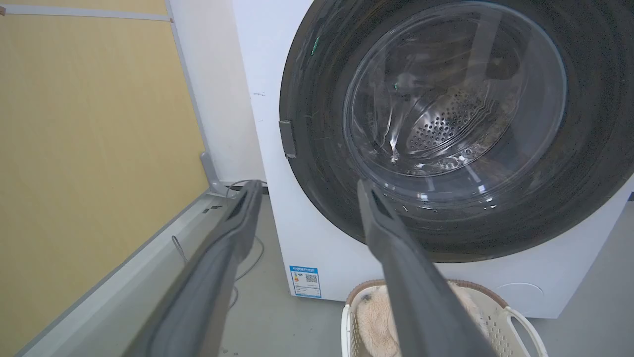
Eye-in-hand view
Please give distance of the surface at [102, 174] from the surface at [326, 43]. Give it in cm. Answer in JSON. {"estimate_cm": 74.6}
Please give distance of the surface at [51, 293] from the surface at [124, 102]. Give it in cm. Answer in JSON. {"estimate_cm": 54.9}
Please give distance of the surface at [481, 164] from the surface at [289, 289]. Give it in cm. Answer in JSON. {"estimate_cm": 57.5}
